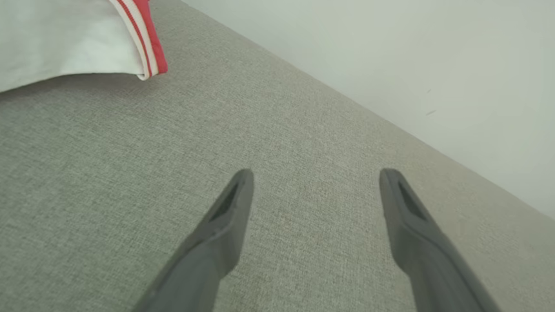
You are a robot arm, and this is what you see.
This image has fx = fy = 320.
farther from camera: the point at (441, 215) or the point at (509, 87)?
point at (509, 87)
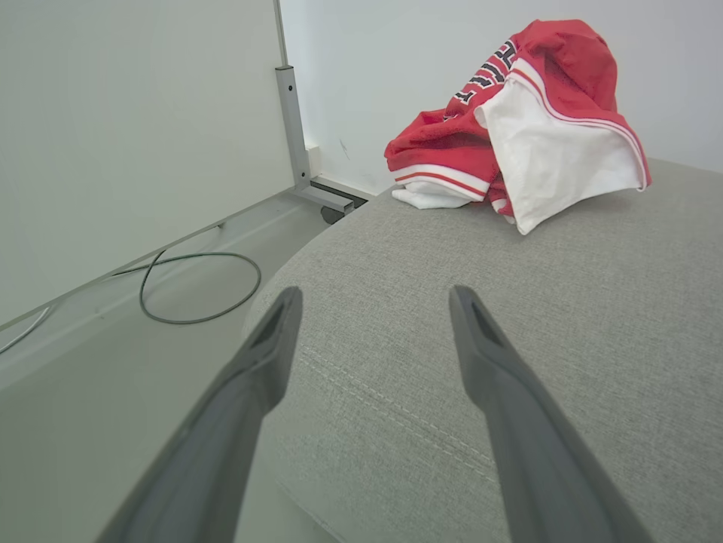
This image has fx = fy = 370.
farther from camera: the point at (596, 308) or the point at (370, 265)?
point at (370, 265)
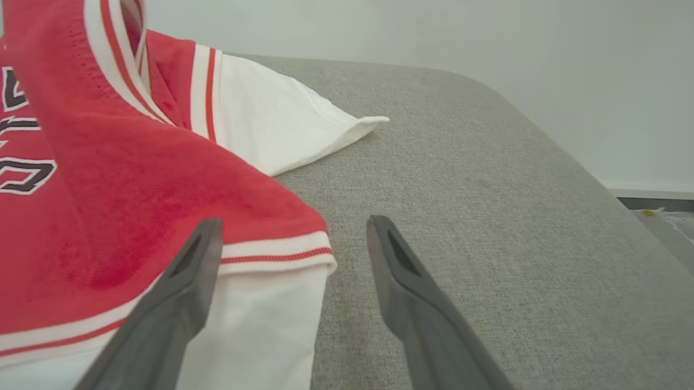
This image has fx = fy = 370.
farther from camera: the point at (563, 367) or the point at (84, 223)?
point at (563, 367)
